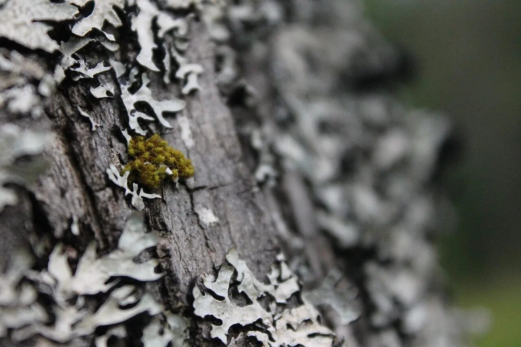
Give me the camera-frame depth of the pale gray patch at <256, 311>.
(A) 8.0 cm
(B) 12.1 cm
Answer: (B) 12.1 cm
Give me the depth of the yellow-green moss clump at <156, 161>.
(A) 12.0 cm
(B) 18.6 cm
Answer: (A) 12.0 cm
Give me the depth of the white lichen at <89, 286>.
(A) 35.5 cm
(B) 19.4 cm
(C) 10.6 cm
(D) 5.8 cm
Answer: (C) 10.6 cm
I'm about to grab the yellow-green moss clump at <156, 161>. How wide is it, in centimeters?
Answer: 1.4 cm
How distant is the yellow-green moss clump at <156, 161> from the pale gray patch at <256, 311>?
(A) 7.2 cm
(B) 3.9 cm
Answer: (B) 3.9 cm
